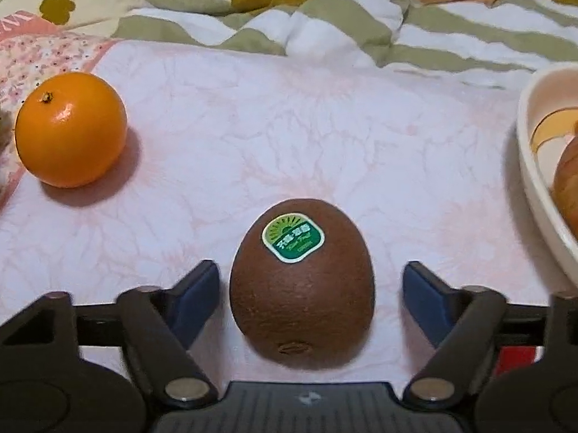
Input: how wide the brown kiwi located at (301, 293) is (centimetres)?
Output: 5.1cm.
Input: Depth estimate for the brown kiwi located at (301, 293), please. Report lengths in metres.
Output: 0.132m.
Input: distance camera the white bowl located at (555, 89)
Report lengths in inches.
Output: 9.2in.
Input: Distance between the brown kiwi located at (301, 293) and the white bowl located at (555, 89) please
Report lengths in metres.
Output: 0.215m.
